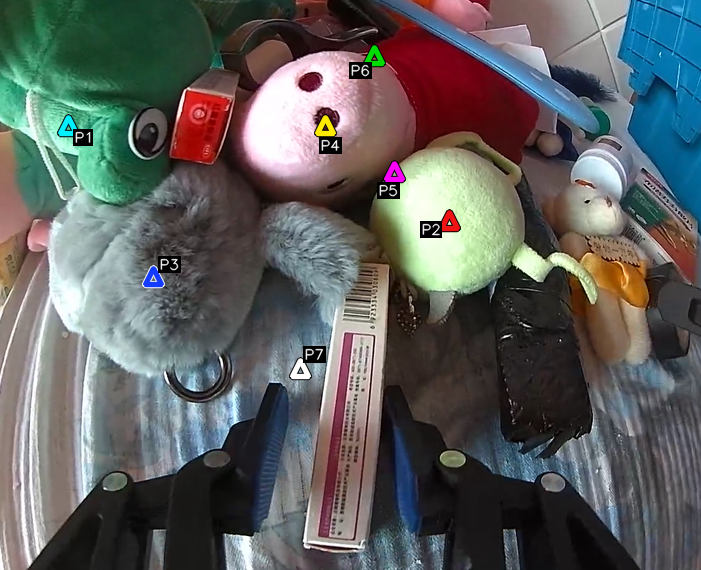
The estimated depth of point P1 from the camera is 78mm.
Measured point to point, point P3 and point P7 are 65mm apart.
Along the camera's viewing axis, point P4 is 95mm out.
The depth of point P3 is 91mm.
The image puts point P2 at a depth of 110mm.
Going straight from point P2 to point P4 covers 50mm.
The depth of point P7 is 128mm.
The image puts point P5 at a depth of 120mm.
